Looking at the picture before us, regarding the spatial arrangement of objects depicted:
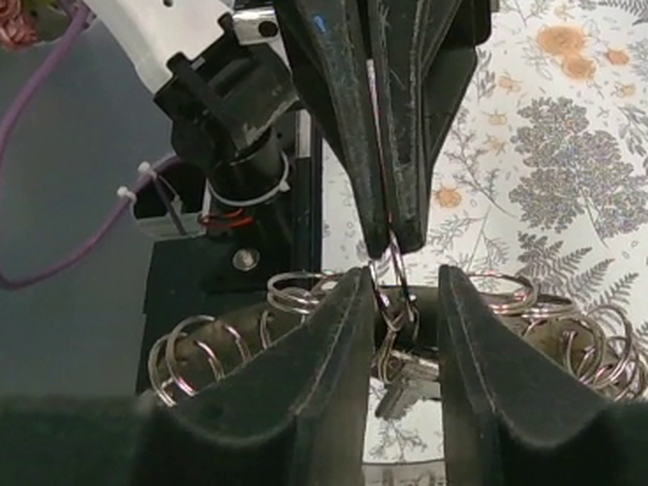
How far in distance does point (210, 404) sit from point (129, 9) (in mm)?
407

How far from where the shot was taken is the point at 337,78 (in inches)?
5.80

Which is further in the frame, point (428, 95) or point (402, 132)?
point (428, 95)

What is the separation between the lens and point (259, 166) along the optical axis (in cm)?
52.0

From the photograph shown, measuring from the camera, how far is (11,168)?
654mm

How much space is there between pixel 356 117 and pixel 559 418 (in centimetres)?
9.1

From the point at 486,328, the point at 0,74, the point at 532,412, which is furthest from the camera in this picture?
the point at 0,74

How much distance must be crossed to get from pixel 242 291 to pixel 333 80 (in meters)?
0.386

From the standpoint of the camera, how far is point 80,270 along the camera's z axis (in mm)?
567

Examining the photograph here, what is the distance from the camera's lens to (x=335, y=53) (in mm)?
147

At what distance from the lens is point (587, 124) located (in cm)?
55.4

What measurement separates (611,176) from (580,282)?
103mm

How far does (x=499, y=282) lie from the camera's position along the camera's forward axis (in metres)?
0.483

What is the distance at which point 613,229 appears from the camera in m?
0.491

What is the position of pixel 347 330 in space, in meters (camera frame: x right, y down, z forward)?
(0.004, 0.013, 0.106)

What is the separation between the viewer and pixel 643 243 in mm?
479

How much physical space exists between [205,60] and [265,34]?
25.8 cm

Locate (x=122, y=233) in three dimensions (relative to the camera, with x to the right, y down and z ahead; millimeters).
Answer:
(-160, -9, 581)

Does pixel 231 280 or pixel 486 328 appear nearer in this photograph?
pixel 486 328

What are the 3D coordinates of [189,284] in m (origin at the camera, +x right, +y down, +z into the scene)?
(-0.099, 0.030, 0.536)

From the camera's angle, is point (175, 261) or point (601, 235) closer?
point (601, 235)

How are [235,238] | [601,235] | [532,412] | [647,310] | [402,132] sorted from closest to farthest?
[532,412]
[402,132]
[647,310]
[601,235]
[235,238]

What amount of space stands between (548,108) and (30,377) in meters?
0.451
